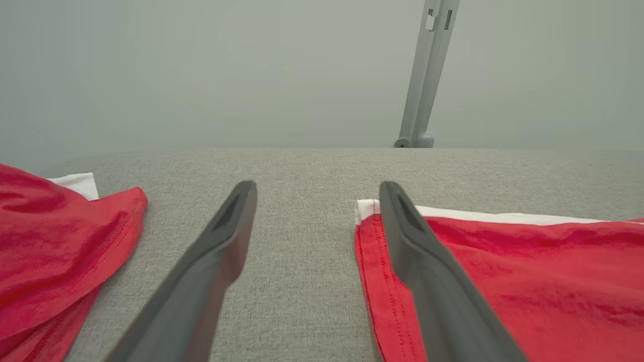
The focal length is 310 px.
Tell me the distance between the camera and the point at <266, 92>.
61.7cm.
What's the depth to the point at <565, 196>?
30.8cm.
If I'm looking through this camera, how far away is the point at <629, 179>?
35.2cm.
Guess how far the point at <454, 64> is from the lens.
63.4cm.
